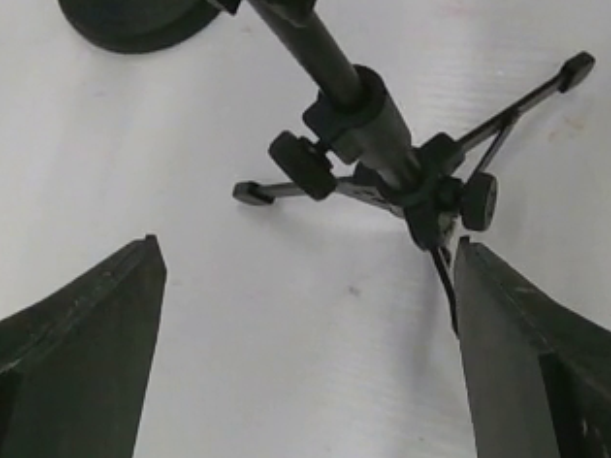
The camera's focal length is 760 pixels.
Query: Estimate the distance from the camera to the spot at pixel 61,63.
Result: Approximately 44.3 centimetres.
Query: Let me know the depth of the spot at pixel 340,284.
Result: I'd estimate 36.2 centimetres.
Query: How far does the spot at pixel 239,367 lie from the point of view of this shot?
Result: Depth: 36.4 centimetres.
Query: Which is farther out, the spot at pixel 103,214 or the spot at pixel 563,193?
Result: My answer is the spot at pixel 103,214.
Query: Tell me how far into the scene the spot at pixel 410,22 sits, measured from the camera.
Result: Estimated at 39.2 centimetres.
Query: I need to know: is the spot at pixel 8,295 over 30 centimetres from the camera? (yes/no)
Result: yes
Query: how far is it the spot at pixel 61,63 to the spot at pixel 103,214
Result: About 10.3 centimetres, straight-line.
